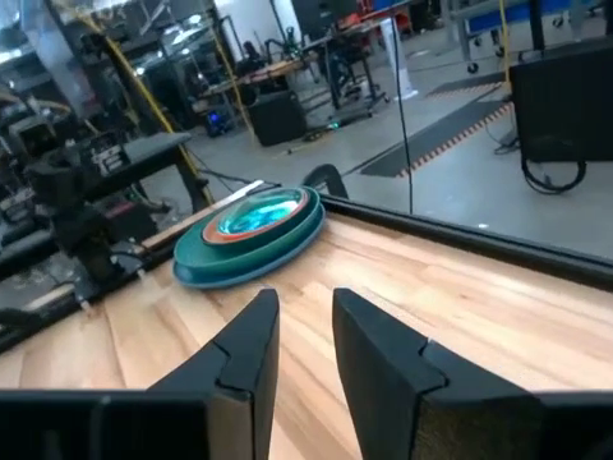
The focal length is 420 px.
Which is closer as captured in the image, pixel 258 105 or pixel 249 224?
pixel 249 224

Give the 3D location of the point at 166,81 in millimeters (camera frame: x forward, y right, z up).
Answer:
(4830, -1678, 1783)

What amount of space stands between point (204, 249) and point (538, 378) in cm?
47.0

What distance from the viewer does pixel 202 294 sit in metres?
0.590

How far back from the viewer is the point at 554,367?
0.316 metres

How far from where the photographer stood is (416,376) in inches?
2.58

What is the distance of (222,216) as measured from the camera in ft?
2.368

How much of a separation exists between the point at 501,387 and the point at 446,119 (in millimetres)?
3826

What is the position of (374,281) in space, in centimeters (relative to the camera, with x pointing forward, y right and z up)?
(48.3, 7.7, -6.0)

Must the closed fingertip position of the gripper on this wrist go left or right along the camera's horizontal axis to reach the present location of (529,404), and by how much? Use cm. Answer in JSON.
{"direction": "right", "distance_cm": 2.1}

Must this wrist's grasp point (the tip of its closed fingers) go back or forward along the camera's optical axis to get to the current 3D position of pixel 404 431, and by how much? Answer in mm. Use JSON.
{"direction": "back", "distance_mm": 40}

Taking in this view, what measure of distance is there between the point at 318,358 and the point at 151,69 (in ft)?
16.752

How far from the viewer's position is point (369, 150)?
3438 millimetres

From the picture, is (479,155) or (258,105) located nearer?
(479,155)

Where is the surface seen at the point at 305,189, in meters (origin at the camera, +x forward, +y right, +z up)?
(0.704, -0.003, 0.068)

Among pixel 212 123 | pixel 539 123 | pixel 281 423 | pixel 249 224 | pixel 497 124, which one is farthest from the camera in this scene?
pixel 212 123

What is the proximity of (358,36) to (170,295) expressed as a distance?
14.613 ft

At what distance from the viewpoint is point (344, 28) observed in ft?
13.602

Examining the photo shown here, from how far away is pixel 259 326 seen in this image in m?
0.080

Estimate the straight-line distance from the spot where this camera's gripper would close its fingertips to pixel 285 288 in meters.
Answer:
0.427

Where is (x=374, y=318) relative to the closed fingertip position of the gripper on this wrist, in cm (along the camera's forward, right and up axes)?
(-2.2, 1.3, 0.1)

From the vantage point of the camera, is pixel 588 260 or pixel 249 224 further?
pixel 249 224

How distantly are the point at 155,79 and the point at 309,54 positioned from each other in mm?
1859

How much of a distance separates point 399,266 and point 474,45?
526.7cm

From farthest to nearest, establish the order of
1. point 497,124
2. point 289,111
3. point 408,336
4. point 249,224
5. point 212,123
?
1. point 212,123
2. point 289,111
3. point 497,124
4. point 249,224
5. point 408,336

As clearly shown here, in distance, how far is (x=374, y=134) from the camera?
376.9cm

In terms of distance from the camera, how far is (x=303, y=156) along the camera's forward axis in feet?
12.780
